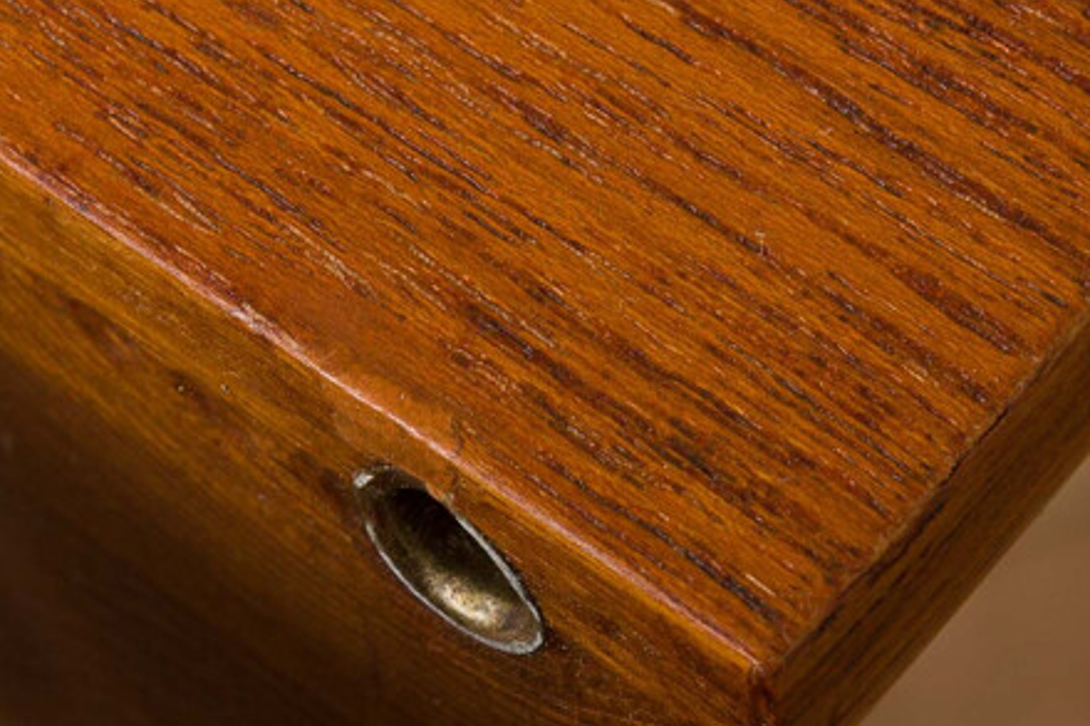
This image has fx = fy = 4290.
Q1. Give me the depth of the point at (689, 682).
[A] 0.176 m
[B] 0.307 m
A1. A

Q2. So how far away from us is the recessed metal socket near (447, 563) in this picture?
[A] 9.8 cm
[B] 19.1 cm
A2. B

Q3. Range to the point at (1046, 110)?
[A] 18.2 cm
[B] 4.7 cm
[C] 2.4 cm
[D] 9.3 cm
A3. A

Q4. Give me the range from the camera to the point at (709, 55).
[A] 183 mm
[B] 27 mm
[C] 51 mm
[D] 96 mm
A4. A

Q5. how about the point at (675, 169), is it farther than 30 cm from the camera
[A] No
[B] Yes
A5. A

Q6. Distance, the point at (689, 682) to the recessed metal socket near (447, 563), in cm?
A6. 1.8 cm

